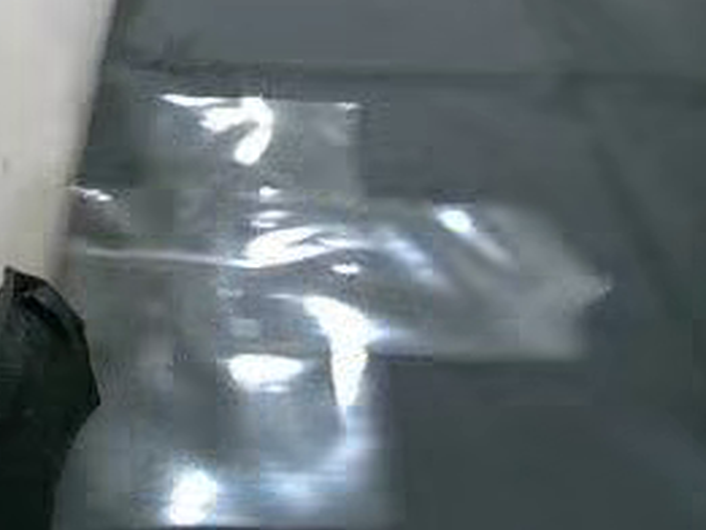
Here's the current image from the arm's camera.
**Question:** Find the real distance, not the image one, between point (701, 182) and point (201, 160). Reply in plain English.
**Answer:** About 135 millimetres.

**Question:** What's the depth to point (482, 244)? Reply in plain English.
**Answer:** 267 millimetres, roughly.

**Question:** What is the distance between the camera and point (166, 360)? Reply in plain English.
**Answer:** I'd say 225 millimetres.

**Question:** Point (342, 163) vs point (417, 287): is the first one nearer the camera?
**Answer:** nope

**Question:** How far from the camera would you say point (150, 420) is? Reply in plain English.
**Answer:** Approximately 212 millimetres.

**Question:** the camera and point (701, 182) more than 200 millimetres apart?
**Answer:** yep

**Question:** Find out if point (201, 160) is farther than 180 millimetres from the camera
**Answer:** yep

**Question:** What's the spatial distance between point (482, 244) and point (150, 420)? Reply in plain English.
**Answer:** 96 millimetres

